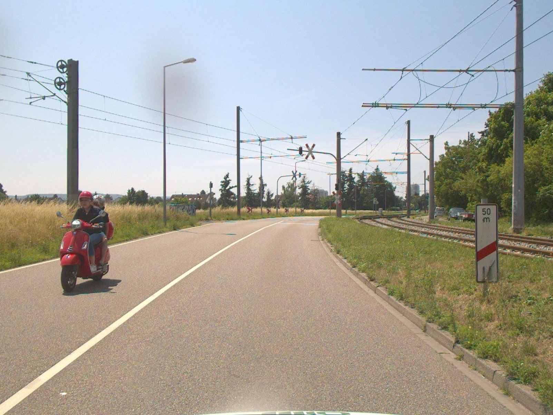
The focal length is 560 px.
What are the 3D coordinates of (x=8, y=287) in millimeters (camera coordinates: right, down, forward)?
(-4720, 1338, 9815)

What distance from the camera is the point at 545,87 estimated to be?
170 ft

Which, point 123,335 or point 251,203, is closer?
point 123,335

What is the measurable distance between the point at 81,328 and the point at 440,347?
4289 mm

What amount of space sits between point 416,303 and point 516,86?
2252 centimetres

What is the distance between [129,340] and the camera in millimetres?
6182

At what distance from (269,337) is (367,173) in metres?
71.3

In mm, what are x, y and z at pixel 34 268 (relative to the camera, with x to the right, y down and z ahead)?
(-5413, 1310, 12497)

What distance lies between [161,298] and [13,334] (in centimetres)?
276

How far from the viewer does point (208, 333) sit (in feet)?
21.4

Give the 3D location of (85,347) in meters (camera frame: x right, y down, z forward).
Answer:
(-1.98, 1.38, 5.80)

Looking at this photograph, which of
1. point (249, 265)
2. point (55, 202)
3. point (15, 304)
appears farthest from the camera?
point (55, 202)

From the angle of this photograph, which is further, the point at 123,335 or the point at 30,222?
the point at 30,222

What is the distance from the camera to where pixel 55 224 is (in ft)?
62.1

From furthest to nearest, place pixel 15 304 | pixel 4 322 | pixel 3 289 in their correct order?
pixel 3 289, pixel 15 304, pixel 4 322

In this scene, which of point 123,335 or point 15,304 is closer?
point 123,335

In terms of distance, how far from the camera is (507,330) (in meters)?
5.93

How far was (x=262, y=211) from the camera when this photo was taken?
236 ft

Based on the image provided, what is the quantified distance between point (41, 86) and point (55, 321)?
70.1 ft

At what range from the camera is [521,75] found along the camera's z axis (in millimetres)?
27036

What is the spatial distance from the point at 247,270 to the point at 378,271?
3.09 m

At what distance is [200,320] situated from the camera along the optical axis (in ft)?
24.0

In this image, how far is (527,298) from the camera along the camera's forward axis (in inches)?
266
